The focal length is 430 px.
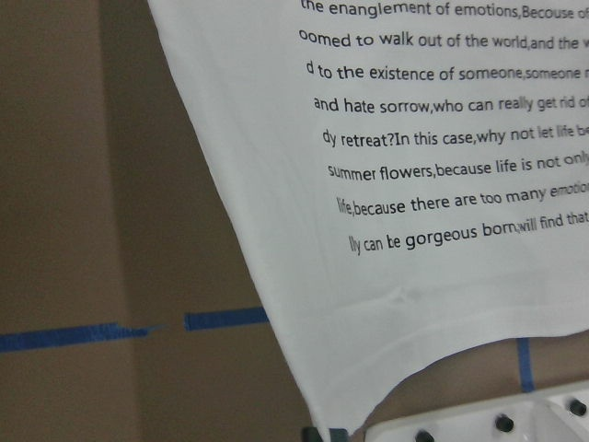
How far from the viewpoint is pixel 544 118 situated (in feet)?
0.940

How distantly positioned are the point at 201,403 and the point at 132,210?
130 mm

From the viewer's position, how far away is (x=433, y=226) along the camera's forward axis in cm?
27.0

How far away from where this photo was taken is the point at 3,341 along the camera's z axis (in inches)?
9.83

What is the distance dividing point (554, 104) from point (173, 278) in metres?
0.277

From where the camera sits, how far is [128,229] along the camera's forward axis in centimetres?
26.3

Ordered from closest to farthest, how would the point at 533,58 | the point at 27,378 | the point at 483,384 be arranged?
1. the point at 27,378
2. the point at 533,58
3. the point at 483,384

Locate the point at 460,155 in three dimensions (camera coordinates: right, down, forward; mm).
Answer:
(105, -43, 272)

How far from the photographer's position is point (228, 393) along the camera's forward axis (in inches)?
10.97

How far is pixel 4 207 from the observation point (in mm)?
248

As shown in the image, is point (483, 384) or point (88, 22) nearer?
point (88, 22)

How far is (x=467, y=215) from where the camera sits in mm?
277

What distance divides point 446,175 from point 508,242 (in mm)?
65

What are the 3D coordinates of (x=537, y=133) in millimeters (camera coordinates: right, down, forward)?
(162, -60, 286)

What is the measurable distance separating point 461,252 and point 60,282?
0.249m

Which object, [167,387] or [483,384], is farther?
[483,384]

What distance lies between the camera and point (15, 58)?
9.69 inches

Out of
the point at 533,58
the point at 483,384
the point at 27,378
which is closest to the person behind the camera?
the point at 27,378

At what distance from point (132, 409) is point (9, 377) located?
73mm

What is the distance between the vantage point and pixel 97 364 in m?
0.261

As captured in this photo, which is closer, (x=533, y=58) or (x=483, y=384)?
(x=533, y=58)

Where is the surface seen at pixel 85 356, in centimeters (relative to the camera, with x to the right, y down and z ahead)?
(-12.8, 8.1, 26.0)

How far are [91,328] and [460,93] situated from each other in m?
0.271
